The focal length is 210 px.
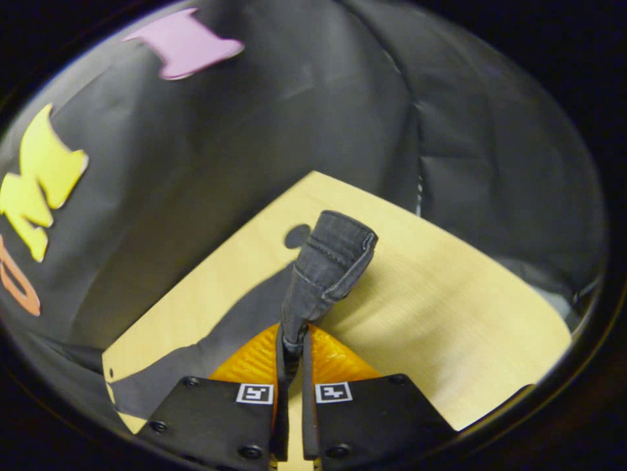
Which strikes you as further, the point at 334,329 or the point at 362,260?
the point at 334,329

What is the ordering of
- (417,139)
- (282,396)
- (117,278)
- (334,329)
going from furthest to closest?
(417,139) > (117,278) > (334,329) > (282,396)

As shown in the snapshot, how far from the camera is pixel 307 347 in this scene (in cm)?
10.2

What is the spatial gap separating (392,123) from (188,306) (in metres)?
0.693

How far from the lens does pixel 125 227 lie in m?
0.284

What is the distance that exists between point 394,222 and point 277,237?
0.201 m

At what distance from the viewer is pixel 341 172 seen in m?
0.500

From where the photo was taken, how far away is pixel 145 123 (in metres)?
0.216

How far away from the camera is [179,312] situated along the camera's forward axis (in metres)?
0.342

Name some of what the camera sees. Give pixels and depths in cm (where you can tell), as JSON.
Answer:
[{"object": "jeans", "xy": [326, 268]}, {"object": "table", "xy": [460, 307], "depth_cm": 16.1}]

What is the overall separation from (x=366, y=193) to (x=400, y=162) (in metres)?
0.320

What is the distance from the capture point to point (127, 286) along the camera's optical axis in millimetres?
342

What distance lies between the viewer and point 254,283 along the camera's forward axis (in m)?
0.310

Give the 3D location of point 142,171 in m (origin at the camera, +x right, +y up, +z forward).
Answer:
(-0.296, 0.133, 0.259)

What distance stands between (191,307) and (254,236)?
21.0 cm

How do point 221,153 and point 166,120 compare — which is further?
point 221,153

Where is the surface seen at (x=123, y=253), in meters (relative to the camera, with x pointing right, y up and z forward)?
(-0.399, -0.040, 0.303)

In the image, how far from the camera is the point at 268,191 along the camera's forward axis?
0.461 meters
